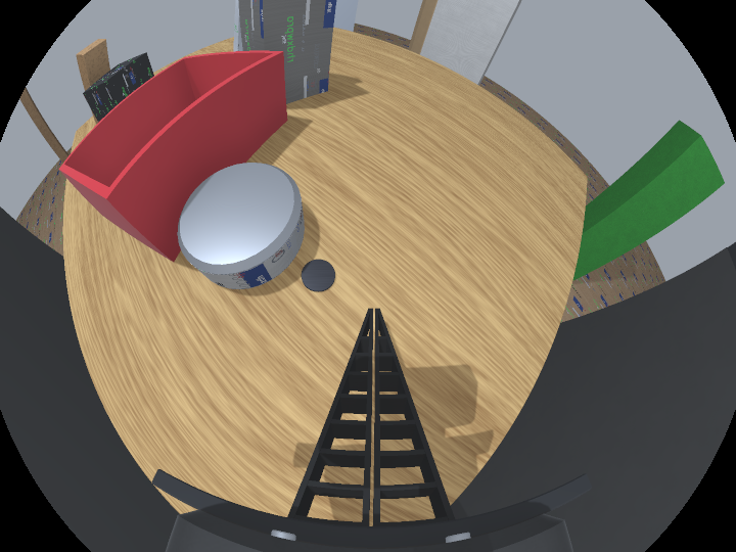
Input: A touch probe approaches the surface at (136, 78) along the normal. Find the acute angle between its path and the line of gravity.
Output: Approximately 90°
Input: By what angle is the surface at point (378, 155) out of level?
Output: Approximately 0°
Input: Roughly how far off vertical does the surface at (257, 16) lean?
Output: Approximately 0°
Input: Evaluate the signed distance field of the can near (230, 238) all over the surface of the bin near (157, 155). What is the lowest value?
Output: Approximately 0.006 m
